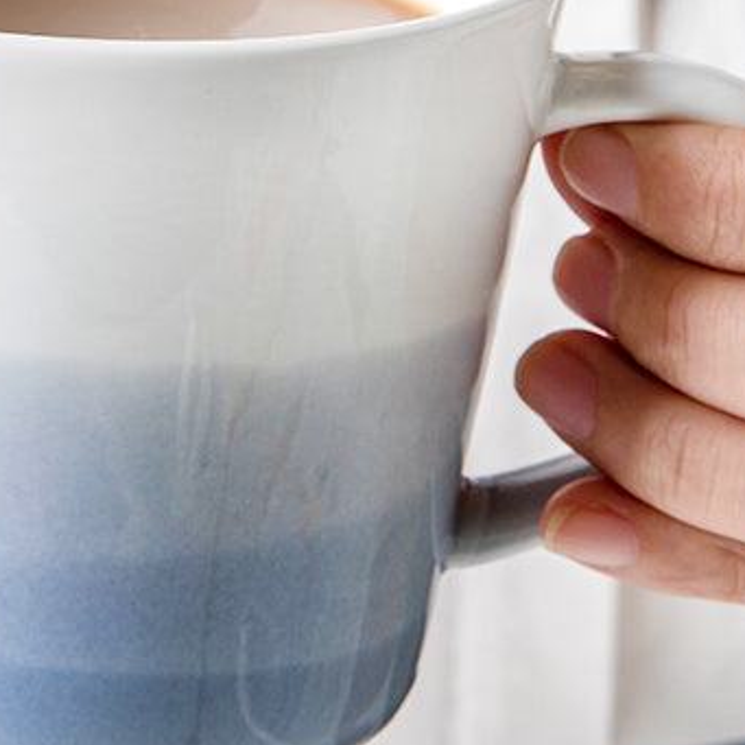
Next, the distance between the mug handle located at 566,110 and the white mug rim located at 105,49. Report lengths in centimetres.
Answer: 6.1 centimetres
Depth reading at the mug handle, in centimetres?
Answer: 31.3 centimetres
What's the range from the camera to the white mug rim, in centimetres?
Answer: 27.7 centimetres
